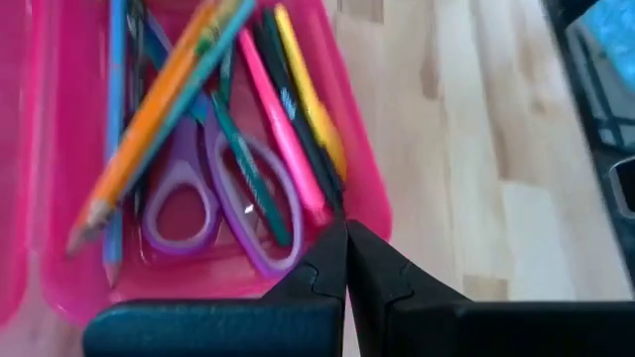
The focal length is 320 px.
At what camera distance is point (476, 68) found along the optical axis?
28.7 centimetres

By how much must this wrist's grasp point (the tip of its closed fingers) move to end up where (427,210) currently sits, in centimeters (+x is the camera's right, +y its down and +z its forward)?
(6.2, 0.0, 10.5)

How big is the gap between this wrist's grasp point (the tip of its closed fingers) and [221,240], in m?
0.09

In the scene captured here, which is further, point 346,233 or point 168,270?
point 168,270

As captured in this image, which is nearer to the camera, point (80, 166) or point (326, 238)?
point (326, 238)

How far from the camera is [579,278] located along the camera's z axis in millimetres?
226

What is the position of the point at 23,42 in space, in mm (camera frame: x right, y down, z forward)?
(-170, -80, 183)

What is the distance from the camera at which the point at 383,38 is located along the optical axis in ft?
0.88

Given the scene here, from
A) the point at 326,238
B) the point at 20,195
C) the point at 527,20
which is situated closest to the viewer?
the point at 326,238

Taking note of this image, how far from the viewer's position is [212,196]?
0.17 meters

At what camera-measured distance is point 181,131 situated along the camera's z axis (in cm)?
18.0

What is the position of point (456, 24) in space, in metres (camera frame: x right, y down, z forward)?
(0.132, -0.151, 0.306)

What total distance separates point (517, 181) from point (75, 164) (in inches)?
11.56

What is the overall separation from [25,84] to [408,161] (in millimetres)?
234

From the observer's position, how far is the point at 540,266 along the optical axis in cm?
22.1

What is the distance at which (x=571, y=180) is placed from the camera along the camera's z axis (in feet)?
0.86

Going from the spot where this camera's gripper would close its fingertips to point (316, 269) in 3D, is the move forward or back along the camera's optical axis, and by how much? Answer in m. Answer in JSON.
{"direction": "back", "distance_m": 0.039}

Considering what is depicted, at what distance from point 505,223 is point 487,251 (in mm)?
29

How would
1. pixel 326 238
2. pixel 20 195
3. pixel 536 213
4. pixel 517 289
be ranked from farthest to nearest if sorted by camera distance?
pixel 536 213
pixel 517 289
pixel 20 195
pixel 326 238

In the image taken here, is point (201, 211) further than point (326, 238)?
Yes

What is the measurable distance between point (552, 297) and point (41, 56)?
0.35 metres

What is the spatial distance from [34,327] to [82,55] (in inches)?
5.82

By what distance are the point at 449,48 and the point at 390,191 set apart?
6.46 inches

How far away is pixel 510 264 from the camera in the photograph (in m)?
0.21

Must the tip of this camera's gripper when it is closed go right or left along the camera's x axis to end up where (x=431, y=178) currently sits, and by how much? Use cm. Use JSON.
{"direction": "right", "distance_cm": 6.8}

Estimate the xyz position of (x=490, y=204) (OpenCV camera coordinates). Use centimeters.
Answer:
(12.3, 1.7, 23.1)

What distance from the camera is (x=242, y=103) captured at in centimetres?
19.7
